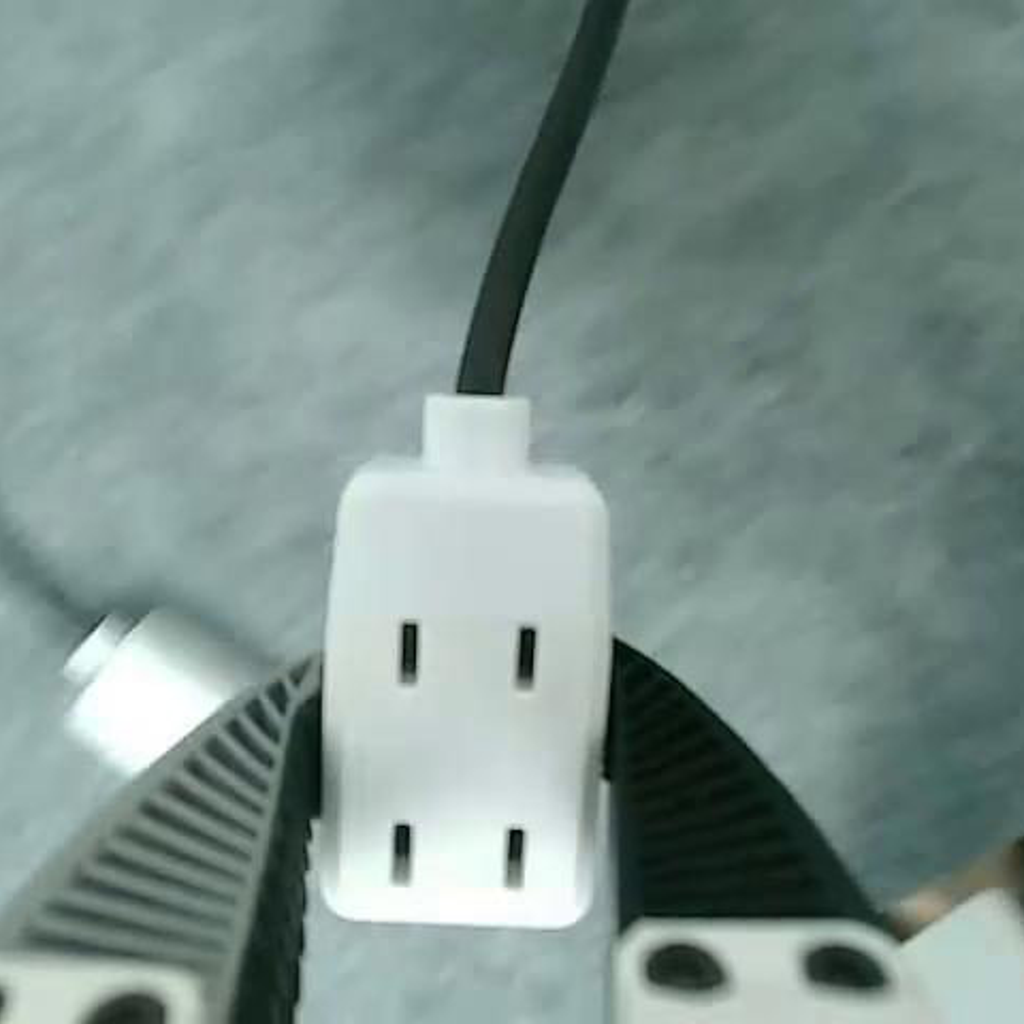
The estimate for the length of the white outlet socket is 6.1 cm.
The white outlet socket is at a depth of 10.8 cm.
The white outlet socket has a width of 3.2 cm.
